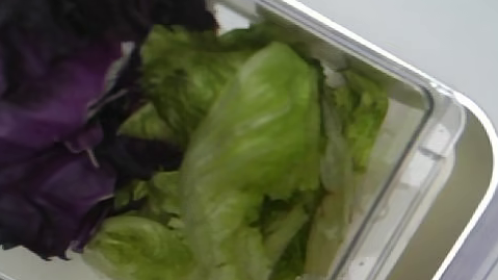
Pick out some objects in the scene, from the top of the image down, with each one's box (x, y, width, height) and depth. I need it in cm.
- green lettuce leaf: [141, 26, 114, 122]; 18.7 cm
- green lettuce leaf: [334, 71, 55, 101]; 19.5 cm
- green lettuce leaf: [304, 87, 52, 190]; 18.8 cm
- green lettuce leaf: [119, 103, 59, 41]; 19.9 cm
- green lettuce leaf: [147, 171, 33, 47]; 19.4 cm
- green lettuce leaf: [114, 180, 34, 30]; 20.9 cm
- green lettuce leaf: [260, 192, 58, 72]; 19.3 cm

